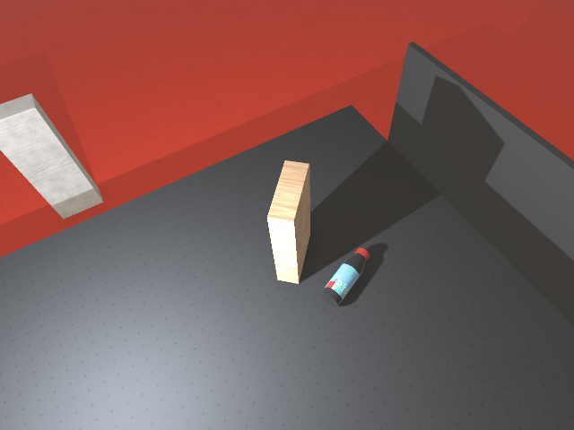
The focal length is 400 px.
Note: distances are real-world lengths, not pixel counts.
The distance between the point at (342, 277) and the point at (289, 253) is 0.13 m.
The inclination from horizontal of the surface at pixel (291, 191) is 0°.
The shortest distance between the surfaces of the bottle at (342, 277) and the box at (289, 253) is 0.06 m.
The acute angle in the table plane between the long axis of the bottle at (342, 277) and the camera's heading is 42°.
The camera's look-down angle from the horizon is 55°.
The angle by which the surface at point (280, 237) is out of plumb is 0°.
